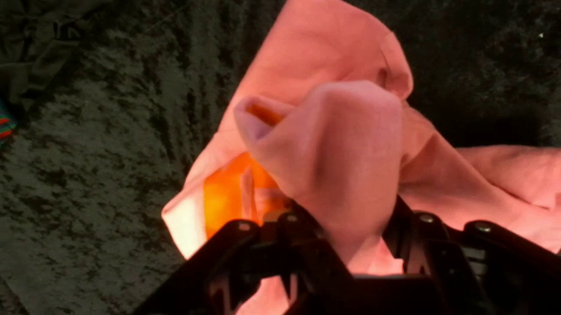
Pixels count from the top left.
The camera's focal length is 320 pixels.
In this image, the depth of point (38, 184) is roughly 213 mm.
Point (450, 210) has a depth from the camera of 163 mm.
Of point (164, 138) and point (366, 235), the one sitting further away is point (164, 138).
Along the camera's viewing axis, point (46, 253) is 237 mm out.
The distance of point (366, 235) from point (164, 138) is about 126 mm.
The z-distance from the camera to point (127, 110) is 185 mm.
